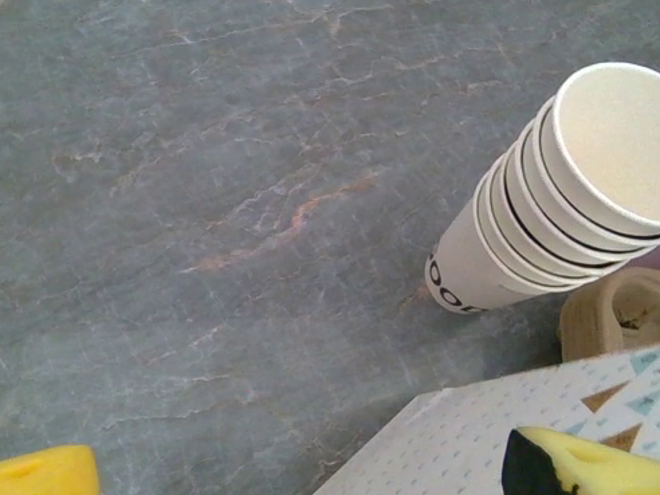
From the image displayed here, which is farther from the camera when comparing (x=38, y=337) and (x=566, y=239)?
(x=38, y=337)

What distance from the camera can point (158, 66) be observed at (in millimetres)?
441

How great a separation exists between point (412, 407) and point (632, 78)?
22.8 centimetres

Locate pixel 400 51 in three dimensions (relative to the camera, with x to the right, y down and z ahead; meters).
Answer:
(0.065, -0.183, 0.504)

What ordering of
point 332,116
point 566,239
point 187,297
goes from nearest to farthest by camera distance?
1. point 566,239
2. point 187,297
3. point 332,116

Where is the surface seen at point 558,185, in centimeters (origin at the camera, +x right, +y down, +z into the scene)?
(10.5, -2.8, 25.2)

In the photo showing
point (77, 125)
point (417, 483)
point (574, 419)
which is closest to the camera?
point (574, 419)

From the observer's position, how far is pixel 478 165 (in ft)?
1.555

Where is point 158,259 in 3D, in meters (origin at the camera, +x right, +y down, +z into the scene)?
(-0.126, 0.009, 0.380)

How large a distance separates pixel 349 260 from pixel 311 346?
7.5cm

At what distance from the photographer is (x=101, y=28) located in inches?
17.43

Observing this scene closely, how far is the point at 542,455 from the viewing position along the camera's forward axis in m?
0.081

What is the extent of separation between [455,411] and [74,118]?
13.85 inches

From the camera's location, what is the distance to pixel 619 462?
0.078 metres

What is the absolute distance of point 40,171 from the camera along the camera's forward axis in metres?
0.384

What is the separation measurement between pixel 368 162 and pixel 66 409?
0.296 metres

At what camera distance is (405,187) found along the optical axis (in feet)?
1.475

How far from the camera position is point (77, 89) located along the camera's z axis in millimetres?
416

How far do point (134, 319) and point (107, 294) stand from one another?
0.027 meters

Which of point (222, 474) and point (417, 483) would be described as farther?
point (222, 474)

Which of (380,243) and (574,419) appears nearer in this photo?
(574,419)

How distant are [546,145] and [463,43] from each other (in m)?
0.311

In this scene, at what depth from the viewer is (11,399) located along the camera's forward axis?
12.78 inches
